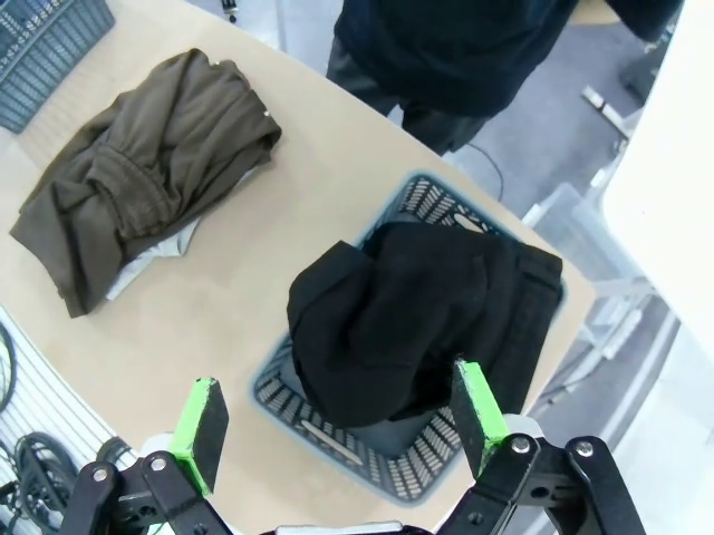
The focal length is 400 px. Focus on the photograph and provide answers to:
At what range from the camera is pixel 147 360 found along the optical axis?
19.61 inches

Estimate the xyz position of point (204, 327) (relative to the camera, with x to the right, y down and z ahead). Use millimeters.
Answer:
(-199, 65, 507)

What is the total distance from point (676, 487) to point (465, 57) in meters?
1.450

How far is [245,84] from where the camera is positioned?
0.470m

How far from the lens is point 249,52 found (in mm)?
544

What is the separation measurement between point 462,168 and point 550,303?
3.919 feet

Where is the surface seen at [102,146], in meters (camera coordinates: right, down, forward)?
(-0.325, -0.168, 0.430)

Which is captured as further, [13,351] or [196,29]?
[13,351]

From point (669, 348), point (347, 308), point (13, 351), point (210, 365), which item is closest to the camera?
point (347, 308)

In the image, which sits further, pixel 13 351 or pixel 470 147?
pixel 470 147

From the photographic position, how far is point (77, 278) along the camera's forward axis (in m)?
0.438

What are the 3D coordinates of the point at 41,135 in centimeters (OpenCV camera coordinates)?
(-54.0, -24.5, 51.5)

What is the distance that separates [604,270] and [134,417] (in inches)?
65.84

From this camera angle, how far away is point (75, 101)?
0.523 m

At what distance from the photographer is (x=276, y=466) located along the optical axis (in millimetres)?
496

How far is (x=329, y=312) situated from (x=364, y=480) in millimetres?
182

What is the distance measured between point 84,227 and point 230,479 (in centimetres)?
39.2

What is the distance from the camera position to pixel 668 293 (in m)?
0.558

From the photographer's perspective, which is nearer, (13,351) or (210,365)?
(210,365)

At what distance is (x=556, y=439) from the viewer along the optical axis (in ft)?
4.637

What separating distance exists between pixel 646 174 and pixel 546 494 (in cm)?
72.1

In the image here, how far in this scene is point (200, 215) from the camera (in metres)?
0.501

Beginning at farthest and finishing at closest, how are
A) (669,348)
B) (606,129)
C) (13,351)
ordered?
(606,129) → (669,348) → (13,351)
